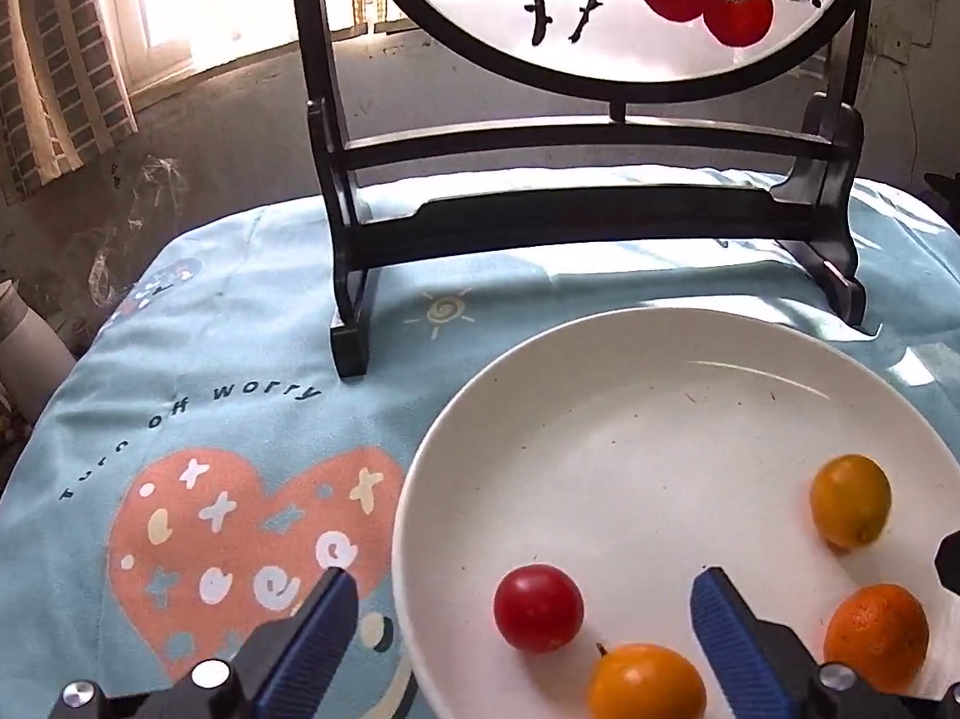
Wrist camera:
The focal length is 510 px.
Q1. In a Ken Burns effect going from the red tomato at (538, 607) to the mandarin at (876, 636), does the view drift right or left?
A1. Right

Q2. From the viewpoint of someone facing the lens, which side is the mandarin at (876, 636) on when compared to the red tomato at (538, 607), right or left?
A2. Left

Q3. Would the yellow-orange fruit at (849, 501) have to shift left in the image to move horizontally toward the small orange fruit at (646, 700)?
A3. Yes

